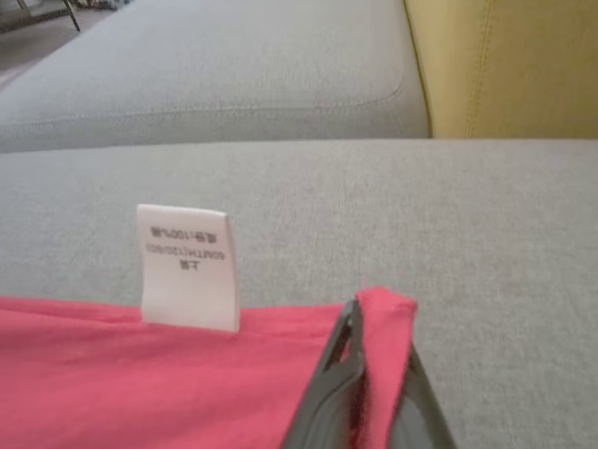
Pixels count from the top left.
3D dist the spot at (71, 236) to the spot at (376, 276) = 0.166 metres
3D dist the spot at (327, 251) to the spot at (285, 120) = 0.297 metres
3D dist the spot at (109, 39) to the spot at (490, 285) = 0.637 metres
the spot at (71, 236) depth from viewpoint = 0.230 metres
